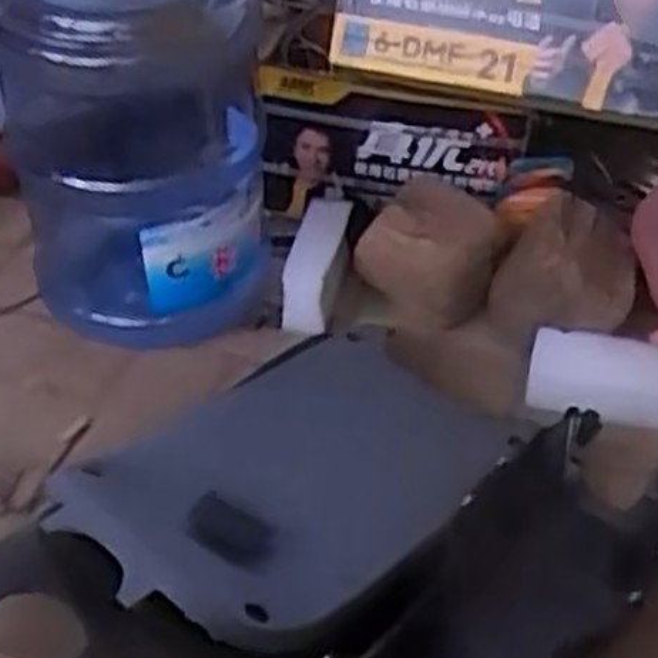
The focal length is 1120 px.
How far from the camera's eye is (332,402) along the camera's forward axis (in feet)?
3.38

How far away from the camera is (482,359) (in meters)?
1.19

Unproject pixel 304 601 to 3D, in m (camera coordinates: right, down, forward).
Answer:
(-0.018, 0.202, 0.832)

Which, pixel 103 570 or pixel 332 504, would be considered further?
pixel 332 504

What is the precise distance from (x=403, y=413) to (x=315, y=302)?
19.7 centimetres

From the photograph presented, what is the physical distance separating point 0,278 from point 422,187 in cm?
46.7

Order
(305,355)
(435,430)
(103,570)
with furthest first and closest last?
1. (305,355)
2. (435,430)
3. (103,570)

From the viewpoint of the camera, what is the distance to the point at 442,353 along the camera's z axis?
1214 mm

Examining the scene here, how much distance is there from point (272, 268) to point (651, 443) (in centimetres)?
45.7

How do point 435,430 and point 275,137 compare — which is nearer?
point 435,430

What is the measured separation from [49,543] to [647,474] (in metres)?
0.54

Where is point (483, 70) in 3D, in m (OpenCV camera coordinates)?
(0.144, -0.241, 1.031)

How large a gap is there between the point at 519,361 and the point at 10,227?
587 mm

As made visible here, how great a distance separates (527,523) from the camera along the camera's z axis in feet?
3.15

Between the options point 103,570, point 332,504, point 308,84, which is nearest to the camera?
point 103,570

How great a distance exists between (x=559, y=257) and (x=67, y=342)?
51.1 cm

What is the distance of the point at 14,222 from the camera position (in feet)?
4.20

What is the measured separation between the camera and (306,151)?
130.1 cm

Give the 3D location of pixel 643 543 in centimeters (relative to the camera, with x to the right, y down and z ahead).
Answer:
(27.5, 18.8, 96.7)

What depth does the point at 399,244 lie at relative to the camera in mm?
1167

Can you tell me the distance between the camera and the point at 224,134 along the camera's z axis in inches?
46.30

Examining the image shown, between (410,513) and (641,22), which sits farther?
(641,22)

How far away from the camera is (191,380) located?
1.10m
